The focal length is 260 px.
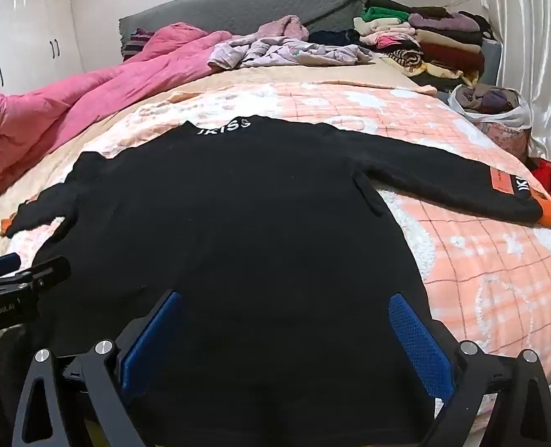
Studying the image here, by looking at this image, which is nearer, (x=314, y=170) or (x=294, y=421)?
(x=294, y=421)

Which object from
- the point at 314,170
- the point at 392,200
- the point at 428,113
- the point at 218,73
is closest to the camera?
the point at 392,200

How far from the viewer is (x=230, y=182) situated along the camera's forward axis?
0.299m

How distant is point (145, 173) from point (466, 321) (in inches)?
16.67

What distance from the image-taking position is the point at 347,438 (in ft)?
0.372

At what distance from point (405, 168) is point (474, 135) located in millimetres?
299

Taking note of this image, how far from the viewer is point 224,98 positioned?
586 mm

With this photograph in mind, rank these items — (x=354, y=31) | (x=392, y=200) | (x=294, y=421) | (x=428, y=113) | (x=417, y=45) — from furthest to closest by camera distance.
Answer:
(x=354, y=31), (x=417, y=45), (x=428, y=113), (x=392, y=200), (x=294, y=421)

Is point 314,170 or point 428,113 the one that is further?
point 428,113

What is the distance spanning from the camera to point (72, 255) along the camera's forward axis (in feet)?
0.749

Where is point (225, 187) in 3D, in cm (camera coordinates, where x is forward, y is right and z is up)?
(29.4, -5.8, 4.2)

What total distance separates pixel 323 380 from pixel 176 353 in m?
0.109

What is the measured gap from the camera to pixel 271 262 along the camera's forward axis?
8.49 inches

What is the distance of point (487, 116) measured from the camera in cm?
94.8

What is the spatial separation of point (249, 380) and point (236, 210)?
0.553 feet

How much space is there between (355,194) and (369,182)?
2.1 cm

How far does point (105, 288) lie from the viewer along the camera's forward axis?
7.97 inches

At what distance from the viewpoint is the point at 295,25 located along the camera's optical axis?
4.556 feet

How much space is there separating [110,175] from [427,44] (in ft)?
6.099

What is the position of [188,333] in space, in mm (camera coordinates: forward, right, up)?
(175, -68, -85)

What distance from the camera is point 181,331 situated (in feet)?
0.580

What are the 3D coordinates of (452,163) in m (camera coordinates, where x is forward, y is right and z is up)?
(0.301, 0.258, 0.089)

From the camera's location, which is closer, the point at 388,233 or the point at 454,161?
the point at 388,233
